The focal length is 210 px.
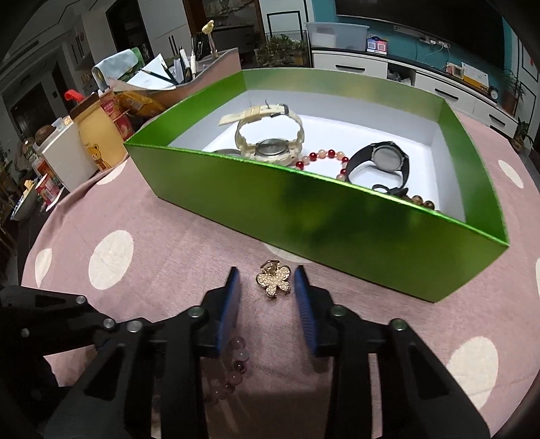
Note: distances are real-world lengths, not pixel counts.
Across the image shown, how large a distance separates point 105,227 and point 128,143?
112 mm

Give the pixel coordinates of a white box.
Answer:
(67,159)

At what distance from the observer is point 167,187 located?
16.7 cm

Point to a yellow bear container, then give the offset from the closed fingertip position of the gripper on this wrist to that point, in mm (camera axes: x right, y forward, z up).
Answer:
(98, 135), offset (-276, 104, 173)

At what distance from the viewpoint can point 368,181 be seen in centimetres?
17.0

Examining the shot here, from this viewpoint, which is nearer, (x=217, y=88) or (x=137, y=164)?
(x=137, y=164)

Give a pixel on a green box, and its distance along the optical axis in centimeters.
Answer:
[337, 216], 8.8 centimeters

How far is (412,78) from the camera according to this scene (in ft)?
3.42

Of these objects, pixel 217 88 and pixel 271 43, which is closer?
pixel 217 88

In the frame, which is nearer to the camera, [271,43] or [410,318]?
[410,318]

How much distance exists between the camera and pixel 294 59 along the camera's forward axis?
142.0cm

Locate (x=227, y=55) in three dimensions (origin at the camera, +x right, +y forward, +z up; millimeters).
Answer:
(-83, 336, 349)

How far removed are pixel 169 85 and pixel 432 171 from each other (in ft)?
1.48

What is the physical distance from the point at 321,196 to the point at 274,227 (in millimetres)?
46

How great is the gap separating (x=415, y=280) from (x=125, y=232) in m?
0.25

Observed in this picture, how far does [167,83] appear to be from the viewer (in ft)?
1.02

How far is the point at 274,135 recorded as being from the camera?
237 mm

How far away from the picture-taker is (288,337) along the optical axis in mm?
107

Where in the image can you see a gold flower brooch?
(274, 281)

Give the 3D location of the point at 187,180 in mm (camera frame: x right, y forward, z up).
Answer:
(-55, 135, 27)

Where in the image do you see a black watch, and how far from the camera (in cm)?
(381, 162), 17.0 cm

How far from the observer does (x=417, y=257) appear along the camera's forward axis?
3.08 inches

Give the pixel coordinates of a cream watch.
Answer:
(270,135)
